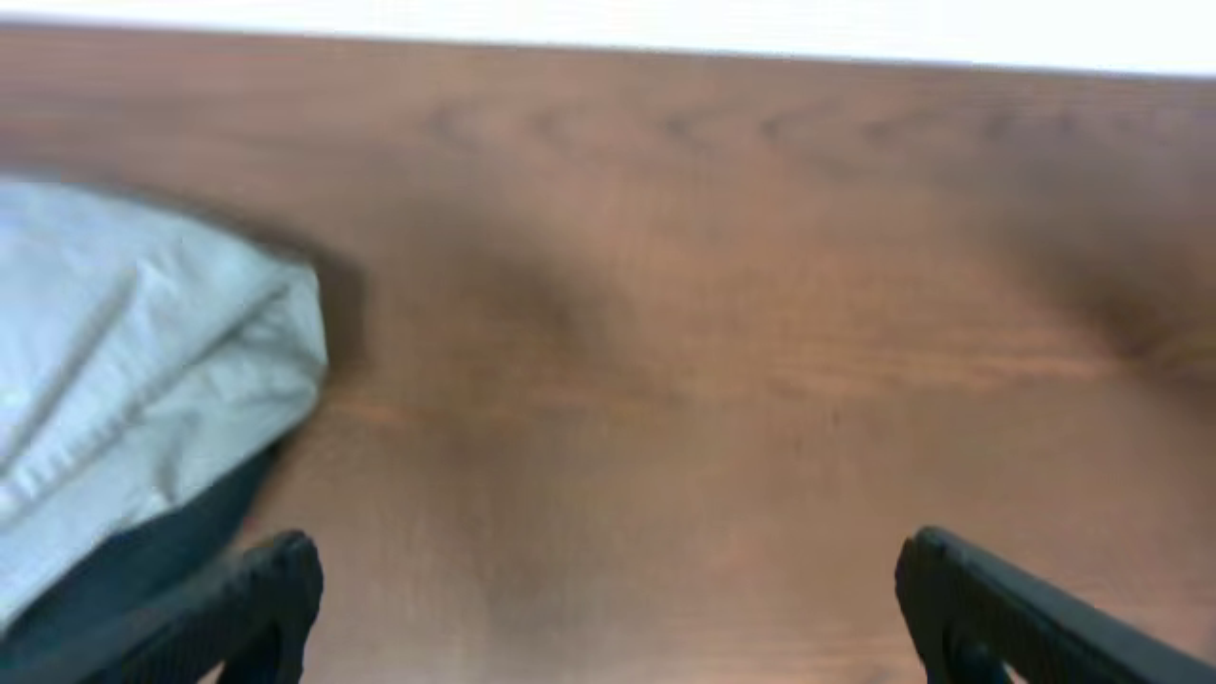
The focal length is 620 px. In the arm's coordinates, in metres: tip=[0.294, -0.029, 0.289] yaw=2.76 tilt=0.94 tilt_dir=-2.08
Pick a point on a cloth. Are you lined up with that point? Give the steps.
Cloth: at (162, 335)
Going straight down, the gripper lands at: (524, 630)
Gap right in the picture: about -0.170 m
Gap up in the picture: about 0.109 m
Picture right, in the arm's axes = (cos(yaw), sin(yaw)) = (cos(2.76), sin(2.76)) = (-0.928, 0.372)
Picture up, in the arm's axes = (-sin(yaw), cos(yaw)) = (-0.372, -0.928)
Move = gap right * picture right + gap up * picture up = -0.170 * (-0.928, 0.372) + 0.109 * (-0.372, -0.928) = (0.117, -0.164) m
New position = tip + move = (0.294, -0.029) + (0.117, -0.164) = (0.411, -0.193) m
Distance to move = sqrt(0.117^2 + (-0.164)^2) = 0.201 m
Lined up (within 0.02 m)? 0.201 >= 0.02, so no
